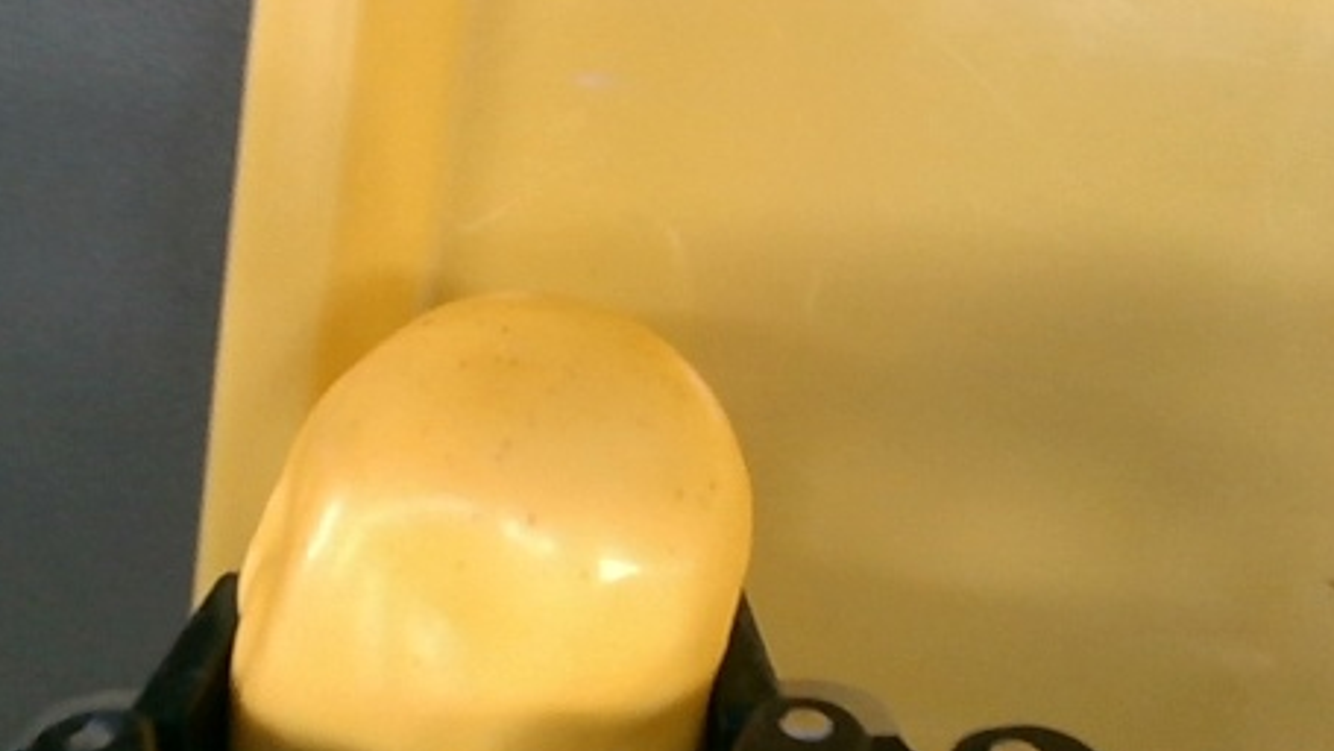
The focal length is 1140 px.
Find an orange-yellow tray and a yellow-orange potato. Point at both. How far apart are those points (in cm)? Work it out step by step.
Orange-yellow tray: pixel (1015, 265), depth ≈ 17.6 cm
Yellow-orange potato: pixel (494, 599), depth ≈ 11.6 cm
Gap in the image plane ≈ 8.5 cm
Depth gap = 17.6 − 11.6 = 6.0 cm
Straight-line distance = √(gap in the image plane² + depth gap²) = √(8.5² + 6.0²) = 10.4 cm
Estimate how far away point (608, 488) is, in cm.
12.0
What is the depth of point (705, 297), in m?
0.18
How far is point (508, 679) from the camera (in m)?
0.11
